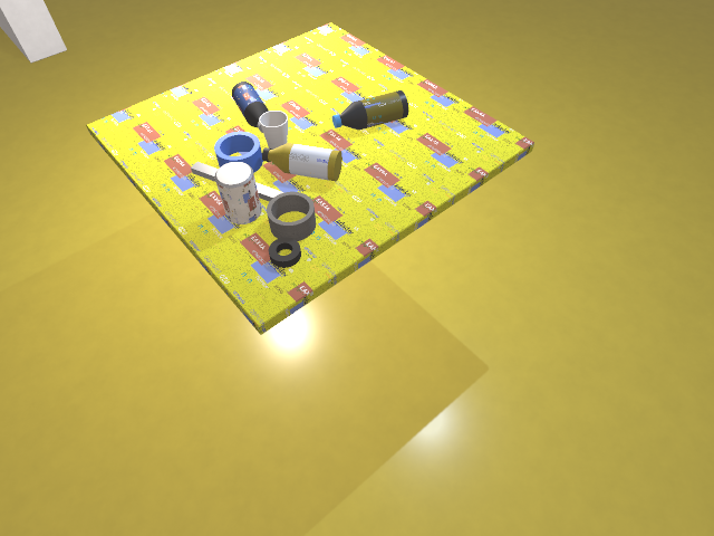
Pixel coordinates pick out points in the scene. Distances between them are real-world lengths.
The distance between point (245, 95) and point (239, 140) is 5.5 inches.
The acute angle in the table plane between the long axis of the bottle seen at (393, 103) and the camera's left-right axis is 22°.
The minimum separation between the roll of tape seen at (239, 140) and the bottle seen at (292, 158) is 0.5 inches.
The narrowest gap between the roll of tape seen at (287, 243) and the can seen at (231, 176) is 3.3 inches.
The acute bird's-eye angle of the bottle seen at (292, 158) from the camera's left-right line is 14°.
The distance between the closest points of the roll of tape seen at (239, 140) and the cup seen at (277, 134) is 0.7 inches.
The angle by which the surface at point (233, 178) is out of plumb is 89°.
